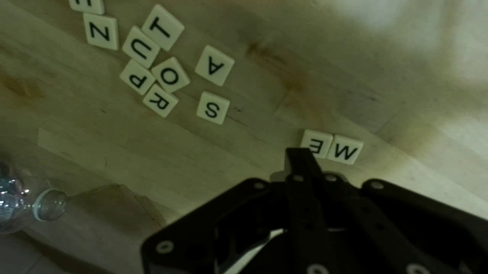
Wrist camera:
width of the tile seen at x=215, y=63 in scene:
1.9 centimeters
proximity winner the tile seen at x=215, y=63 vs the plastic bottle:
The tile
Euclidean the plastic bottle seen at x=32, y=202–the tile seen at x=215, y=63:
20.0 centimeters
